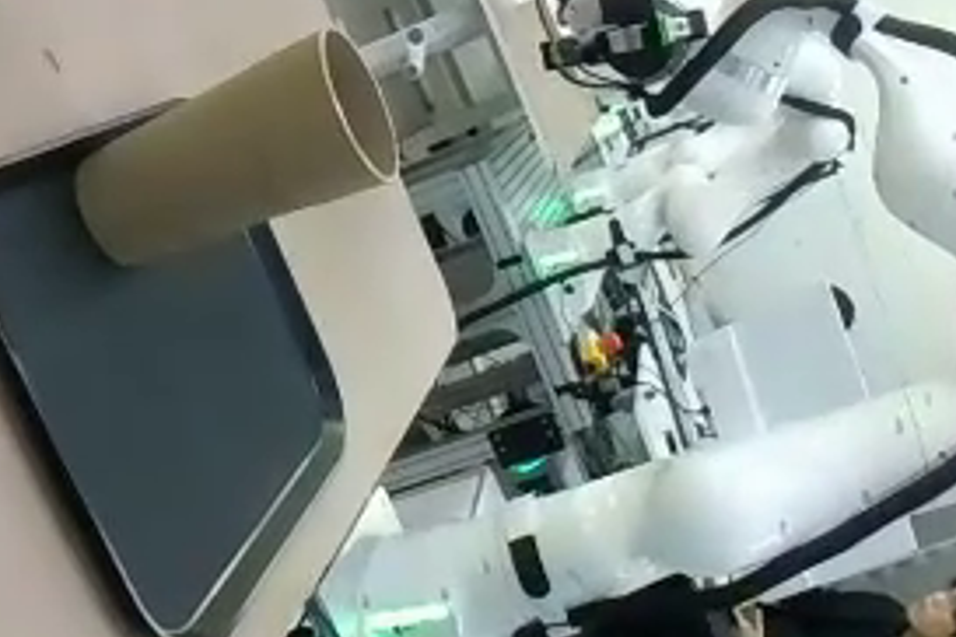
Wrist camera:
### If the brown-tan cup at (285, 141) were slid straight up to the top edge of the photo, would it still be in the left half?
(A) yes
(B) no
(A)

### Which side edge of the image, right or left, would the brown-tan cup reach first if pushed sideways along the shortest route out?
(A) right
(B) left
(B)

